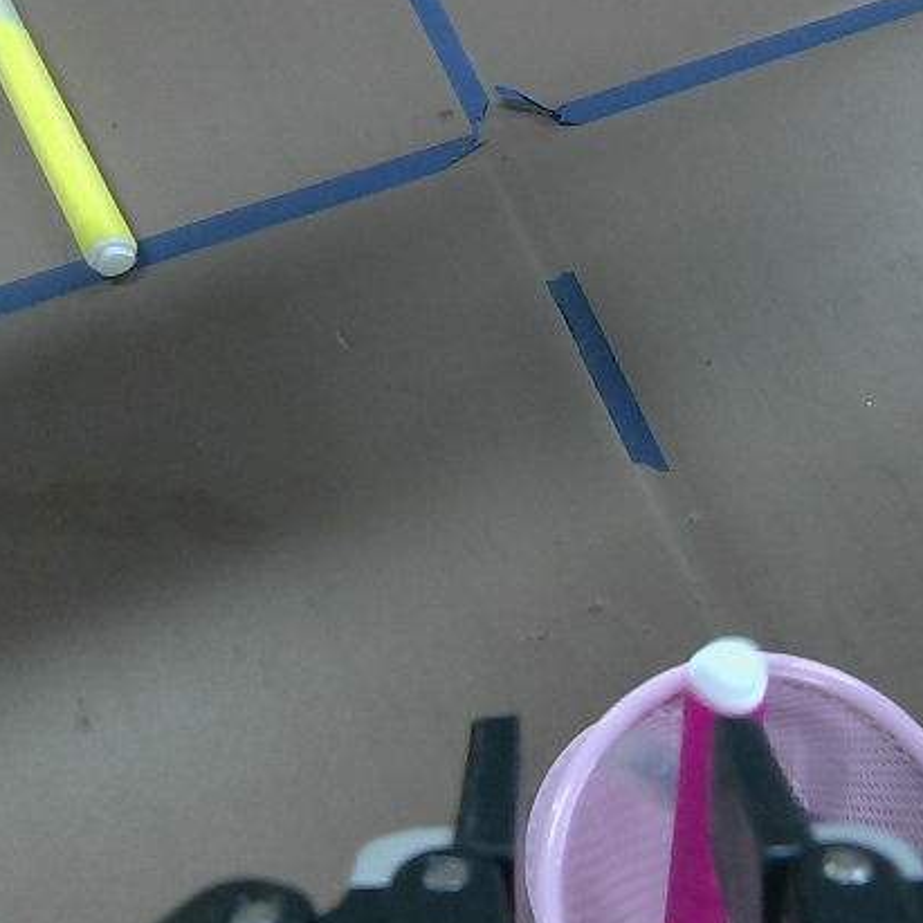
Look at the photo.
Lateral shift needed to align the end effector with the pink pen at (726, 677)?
0.022 m to the right

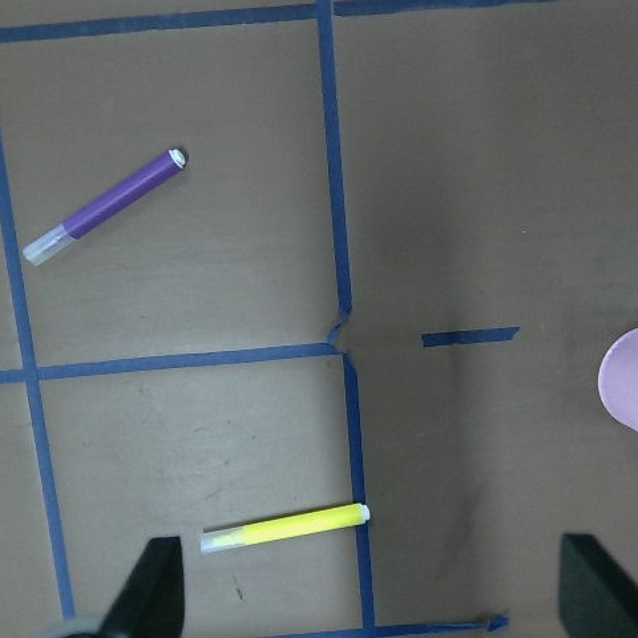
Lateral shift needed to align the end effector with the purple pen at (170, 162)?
0.121 m to the left

